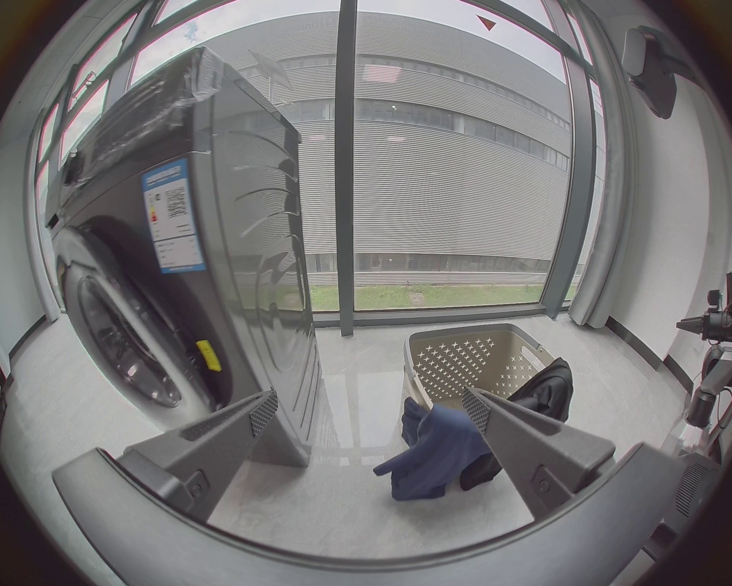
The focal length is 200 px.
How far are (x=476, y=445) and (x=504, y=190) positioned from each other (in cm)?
117.2

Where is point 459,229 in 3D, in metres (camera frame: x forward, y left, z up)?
(0.961, -0.495, 0.334)

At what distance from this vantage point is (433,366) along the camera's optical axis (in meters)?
0.547

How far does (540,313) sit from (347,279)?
1.442 metres

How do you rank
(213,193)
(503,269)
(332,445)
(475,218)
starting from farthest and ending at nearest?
(503,269) → (475,218) → (332,445) → (213,193)

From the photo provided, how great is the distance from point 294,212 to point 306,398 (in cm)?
49.1

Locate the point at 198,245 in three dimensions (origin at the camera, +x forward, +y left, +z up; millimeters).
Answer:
(153, 161, 45)

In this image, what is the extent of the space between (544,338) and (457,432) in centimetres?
116.7

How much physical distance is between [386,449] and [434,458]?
309 millimetres

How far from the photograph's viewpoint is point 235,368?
0.230m

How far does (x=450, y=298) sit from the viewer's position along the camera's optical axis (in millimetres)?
1154

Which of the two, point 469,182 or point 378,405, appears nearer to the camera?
point 378,405

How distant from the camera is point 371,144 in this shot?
755 mm

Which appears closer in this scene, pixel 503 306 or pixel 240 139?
pixel 240 139

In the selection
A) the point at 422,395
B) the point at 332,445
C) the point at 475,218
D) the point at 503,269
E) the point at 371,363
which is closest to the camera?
the point at 422,395

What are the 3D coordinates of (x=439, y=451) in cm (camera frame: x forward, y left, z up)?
(26.7, -12.6, -27.0)

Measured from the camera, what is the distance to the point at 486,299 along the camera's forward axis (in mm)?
1183

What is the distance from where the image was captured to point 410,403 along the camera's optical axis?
1.150 feet

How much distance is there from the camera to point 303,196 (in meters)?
0.814

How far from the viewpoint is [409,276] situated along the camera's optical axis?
1.066m

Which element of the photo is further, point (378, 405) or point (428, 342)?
point (378, 405)

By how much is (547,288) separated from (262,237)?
1745 millimetres

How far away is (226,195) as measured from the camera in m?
0.174
